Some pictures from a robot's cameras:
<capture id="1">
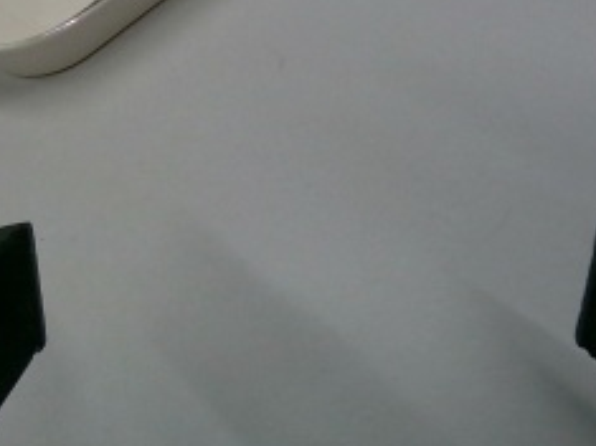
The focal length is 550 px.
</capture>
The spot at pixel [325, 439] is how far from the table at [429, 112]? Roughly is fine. 9 centimetres
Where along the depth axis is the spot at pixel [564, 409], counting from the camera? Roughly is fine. 11 centimetres
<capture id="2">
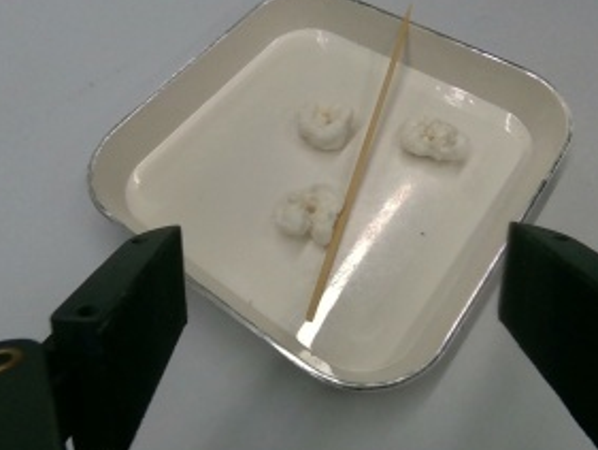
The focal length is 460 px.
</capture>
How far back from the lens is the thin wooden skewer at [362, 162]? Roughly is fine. 19 centimetres
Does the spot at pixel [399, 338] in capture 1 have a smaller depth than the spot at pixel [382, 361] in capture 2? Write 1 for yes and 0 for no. 1
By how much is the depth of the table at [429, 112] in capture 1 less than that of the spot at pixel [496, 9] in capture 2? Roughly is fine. 9 centimetres
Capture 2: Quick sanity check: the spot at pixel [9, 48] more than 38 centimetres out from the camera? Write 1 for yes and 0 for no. 0
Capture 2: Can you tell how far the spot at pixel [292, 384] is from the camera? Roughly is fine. 15 centimetres
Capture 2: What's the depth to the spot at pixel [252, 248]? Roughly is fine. 18 centimetres
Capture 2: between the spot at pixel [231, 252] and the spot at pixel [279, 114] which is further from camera the spot at pixel [279, 114]
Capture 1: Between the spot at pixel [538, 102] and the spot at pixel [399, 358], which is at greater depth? the spot at pixel [538, 102]
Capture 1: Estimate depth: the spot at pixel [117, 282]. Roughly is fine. 13 centimetres
